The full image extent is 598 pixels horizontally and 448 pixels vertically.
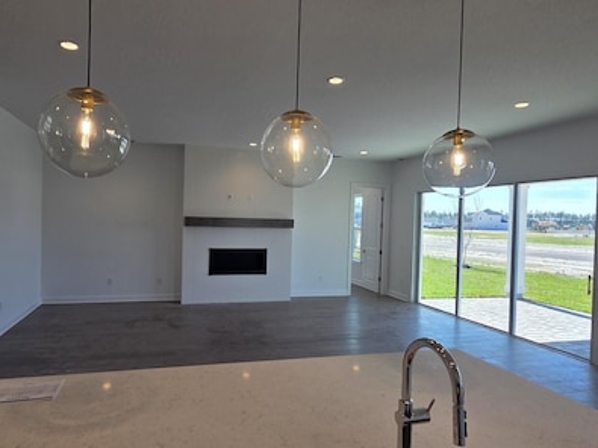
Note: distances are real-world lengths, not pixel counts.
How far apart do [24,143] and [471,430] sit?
6.28m

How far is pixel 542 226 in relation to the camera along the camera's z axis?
214 inches

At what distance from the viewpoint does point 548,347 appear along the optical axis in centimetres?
518

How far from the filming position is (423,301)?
7555 mm

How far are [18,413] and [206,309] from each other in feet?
17.1

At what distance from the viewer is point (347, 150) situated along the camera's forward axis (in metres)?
6.99

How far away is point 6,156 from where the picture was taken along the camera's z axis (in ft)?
14.9

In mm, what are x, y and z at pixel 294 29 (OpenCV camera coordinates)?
(-43, -1307, 2543)

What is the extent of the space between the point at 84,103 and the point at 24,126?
188 inches

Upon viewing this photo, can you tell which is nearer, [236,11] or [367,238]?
[236,11]

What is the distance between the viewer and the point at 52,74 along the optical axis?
10.5ft

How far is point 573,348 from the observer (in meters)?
5.08

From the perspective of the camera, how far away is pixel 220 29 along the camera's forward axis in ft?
8.25

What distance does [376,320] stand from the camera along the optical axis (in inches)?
244

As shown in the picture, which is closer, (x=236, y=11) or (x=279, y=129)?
(x=279, y=129)

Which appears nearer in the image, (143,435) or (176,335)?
(143,435)

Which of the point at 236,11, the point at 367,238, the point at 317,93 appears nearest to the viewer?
the point at 236,11

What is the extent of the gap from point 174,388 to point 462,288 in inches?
244

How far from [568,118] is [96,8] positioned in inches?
200

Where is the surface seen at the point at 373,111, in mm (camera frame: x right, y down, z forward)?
(833, -1307, 4476)

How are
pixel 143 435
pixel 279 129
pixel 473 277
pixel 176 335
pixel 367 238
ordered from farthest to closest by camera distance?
pixel 367 238, pixel 473 277, pixel 176 335, pixel 279 129, pixel 143 435

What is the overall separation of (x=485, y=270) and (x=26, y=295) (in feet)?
23.6

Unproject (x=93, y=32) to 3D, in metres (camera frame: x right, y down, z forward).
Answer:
(-1.44, -1.33, 2.49)
